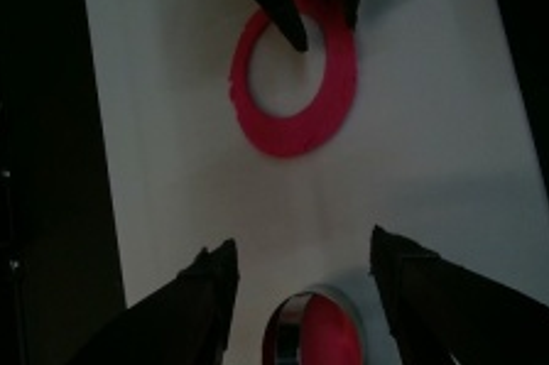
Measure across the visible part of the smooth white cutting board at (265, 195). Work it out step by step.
Actual size ~ 25.6 cm
Opposite edges: (117, 217), (534, 157)
Size in pixels = sqrt((534 - 117)**2 + (217 - 157)**2) = 421 px
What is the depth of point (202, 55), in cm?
25.5
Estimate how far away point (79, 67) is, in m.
0.291
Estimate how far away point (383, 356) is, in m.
0.207
